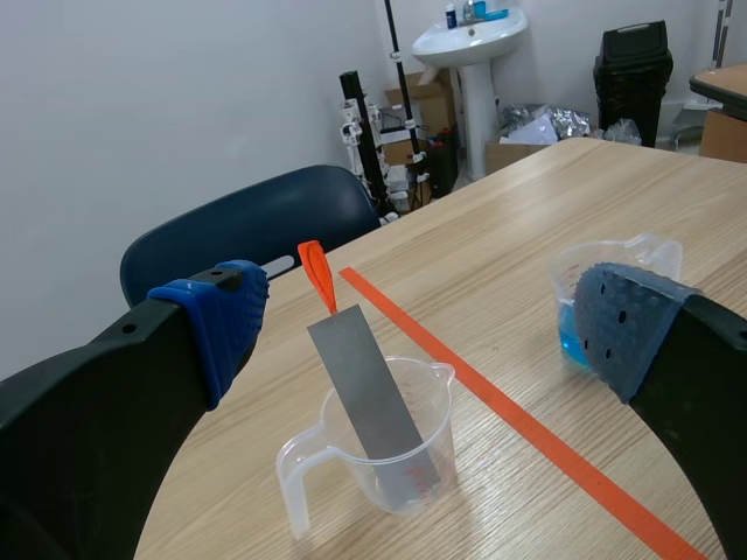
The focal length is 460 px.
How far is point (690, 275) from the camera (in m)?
0.48
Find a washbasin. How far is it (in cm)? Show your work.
Pixel: (441, 47)
Edges: (412, 53), (524, 29)
Size in pixels = sqrt((524 - 412)^2 + (53 - 29)^2) = 115 px
Actual size ≈ 51.7 cm
Depth = focal length * actual size / size in pixels = 460 * 51.7 / 115 = 206.8 cm
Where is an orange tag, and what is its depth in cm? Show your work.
Pixel: (315, 263)
Edges: (307, 241), (331, 313)
Size in pixels = sqrt((331 - 307)^2 + (313 - 241)^2) = 76 px
Actual size ≈ 5.8 cm
Depth = focal length * actual size / size in pixels = 460 * 5.8 / 76 = 35.1 cm
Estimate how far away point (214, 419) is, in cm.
46.6
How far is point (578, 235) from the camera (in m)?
0.59
